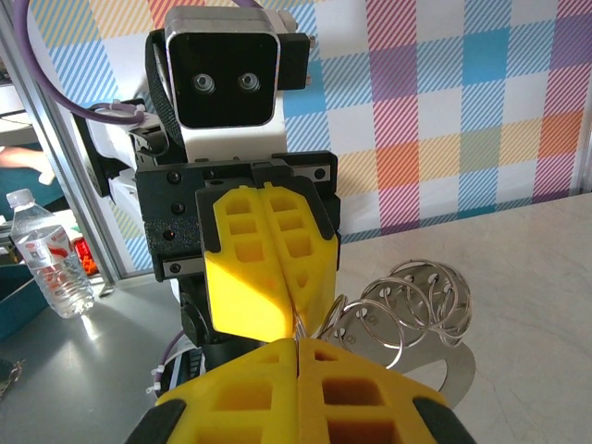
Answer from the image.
Q: Give me the range from the camera to the surface at 486,192.
A: Its depth is about 0.780 m.
Q: What is the depth value of the surface at 402,384?
A: Roughly 0.068 m.
Q: Which of the surface at 398,44 or the surface at 246,178 is the shorter distance from the camera?
A: The surface at 246,178, it seems.
Q: Depth-wise, how much farther is the surface at 79,78 than the surface at 302,216?
A: The surface at 79,78 is 0.449 m farther back.
Q: Find the distance between the surface at 205,31 and the camera.
A: Maybe 0.129 m.
